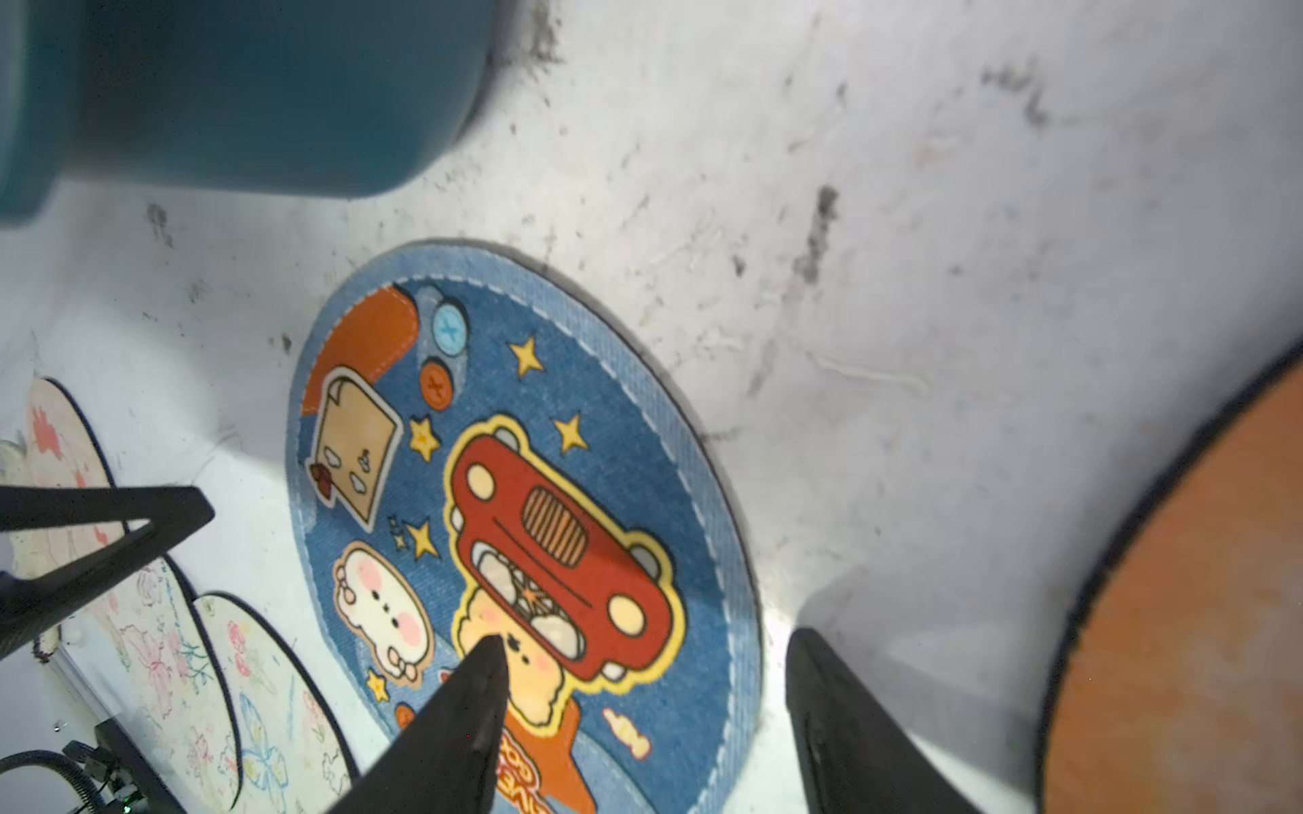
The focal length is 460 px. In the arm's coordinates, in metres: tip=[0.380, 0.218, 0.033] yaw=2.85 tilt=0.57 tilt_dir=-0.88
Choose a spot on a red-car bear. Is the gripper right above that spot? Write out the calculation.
Red-car bear: pixel (520, 536)
Going straight down, the gripper lands at: (678, 617)
Gap right in the image ~ -0.047 m
Gap up in the image ~ 0.010 m
Image right, in the arm's axes = (cos(yaw), sin(yaw)) = (cos(2.85), sin(2.85)) = (-0.958, 0.287)
Image up, in the arm's axes = (-sin(yaw), cos(yaw)) = (-0.287, -0.958)
Move = gap right * image right + gap up * image up = -0.047 * (-0.958, 0.287) + 0.010 * (-0.287, -0.958) = (0.042, -0.023) m
Goal = tip + move = (0.380, 0.218) + (0.042, -0.023) = (0.422, 0.195) m
Length of the move = sqrt(0.042**2 + (-0.023)**2) = 0.048 m
Lined up (within 0.02 m)? 0.048 >= 0.02, so no
